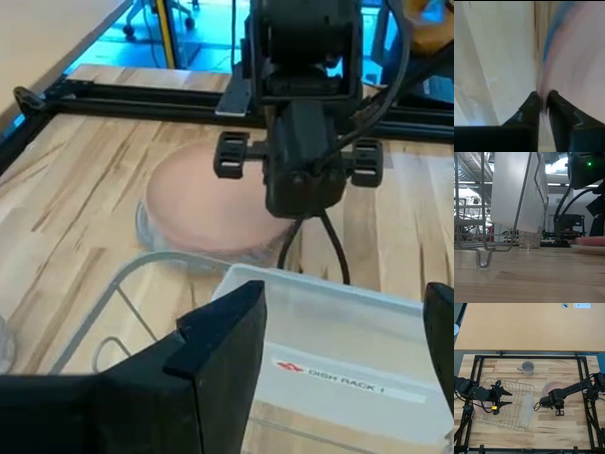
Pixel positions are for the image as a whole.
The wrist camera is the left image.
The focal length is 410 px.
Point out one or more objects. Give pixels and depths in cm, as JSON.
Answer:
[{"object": "patterned plate", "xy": [148, 226], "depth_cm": 55.2}]

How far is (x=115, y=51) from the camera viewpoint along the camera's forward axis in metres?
2.568

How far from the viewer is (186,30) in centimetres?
269.6

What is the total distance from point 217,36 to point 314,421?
2.649 metres

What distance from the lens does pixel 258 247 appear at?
1.629 feet

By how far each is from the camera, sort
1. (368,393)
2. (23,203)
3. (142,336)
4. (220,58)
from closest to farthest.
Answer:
(368,393)
(142,336)
(23,203)
(220,58)

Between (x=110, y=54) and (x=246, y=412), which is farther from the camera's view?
(x=110, y=54)

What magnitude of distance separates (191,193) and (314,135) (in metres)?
0.314

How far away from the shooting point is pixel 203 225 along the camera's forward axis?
53.4 centimetres

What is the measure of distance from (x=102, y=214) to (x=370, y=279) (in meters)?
0.360

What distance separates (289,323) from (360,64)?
7.82 inches

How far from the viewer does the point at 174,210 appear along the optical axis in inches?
21.97

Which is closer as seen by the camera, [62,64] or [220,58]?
[62,64]

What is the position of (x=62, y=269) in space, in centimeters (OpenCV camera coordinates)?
(-19.0, 5.0, 51.7)

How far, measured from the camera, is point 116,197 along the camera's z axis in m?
0.600

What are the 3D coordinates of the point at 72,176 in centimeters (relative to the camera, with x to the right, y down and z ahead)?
(-22.1, -7.5, 64.2)

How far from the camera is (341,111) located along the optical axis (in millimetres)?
307

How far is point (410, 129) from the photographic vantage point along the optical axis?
63.2 cm
